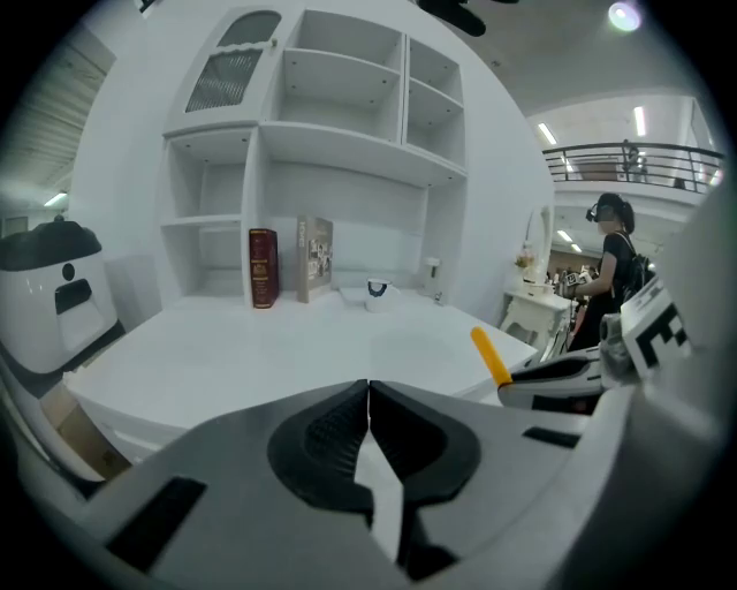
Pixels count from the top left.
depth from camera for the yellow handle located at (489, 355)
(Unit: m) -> 0.160 m.
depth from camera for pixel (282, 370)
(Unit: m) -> 0.249 m.
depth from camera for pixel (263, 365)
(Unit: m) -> 0.250 m.
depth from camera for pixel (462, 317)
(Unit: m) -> 0.550 m.
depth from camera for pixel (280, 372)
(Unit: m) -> 0.243 m.
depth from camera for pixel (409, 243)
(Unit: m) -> 0.806 m.
